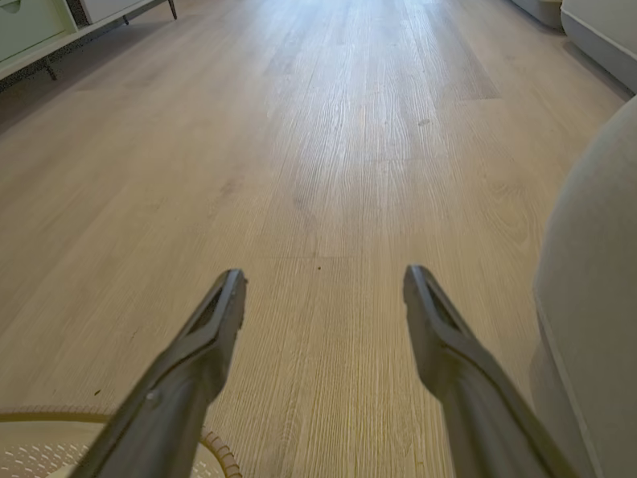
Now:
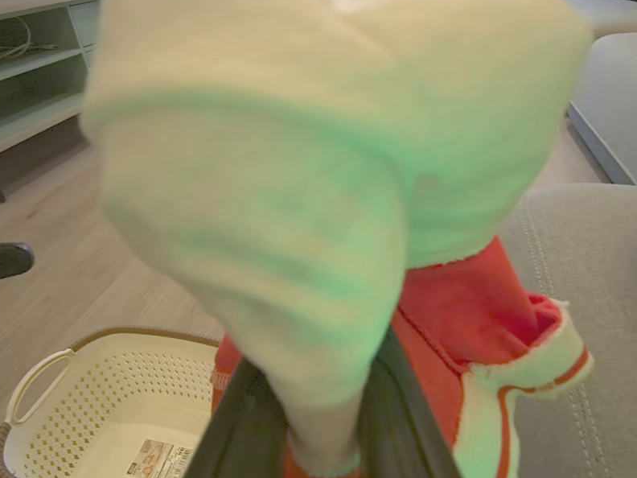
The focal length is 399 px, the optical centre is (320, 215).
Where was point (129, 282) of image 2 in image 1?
[40, 311]
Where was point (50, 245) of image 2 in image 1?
out of view
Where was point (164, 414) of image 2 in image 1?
out of view
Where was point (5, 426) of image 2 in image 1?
out of view
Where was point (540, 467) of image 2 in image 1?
out of view
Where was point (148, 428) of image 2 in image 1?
out of view
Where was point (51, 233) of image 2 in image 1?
out of view
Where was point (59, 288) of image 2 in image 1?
out of view
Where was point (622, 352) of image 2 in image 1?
out of view
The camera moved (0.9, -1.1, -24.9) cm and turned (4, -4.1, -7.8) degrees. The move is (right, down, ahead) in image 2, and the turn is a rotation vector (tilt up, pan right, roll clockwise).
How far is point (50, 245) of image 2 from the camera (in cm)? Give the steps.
Match in image 1: out of view, so can't triangulate
Depth ≈ 105.2 cm
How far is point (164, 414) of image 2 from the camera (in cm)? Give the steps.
Match in image 1: out of view, so can't triangulate
Depth ≈ 58.3 cm
